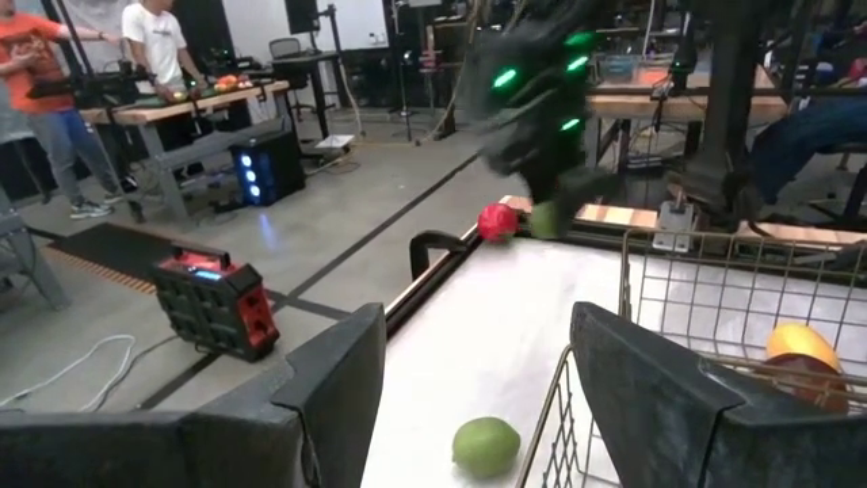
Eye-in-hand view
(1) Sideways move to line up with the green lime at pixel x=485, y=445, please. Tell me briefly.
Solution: Roughly 31 mm to the right.
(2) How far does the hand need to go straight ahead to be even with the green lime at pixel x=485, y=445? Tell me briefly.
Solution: 202 mm.
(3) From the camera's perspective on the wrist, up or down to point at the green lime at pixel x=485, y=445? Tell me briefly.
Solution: Direction: down.
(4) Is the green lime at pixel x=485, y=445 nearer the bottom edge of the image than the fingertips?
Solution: Yes.
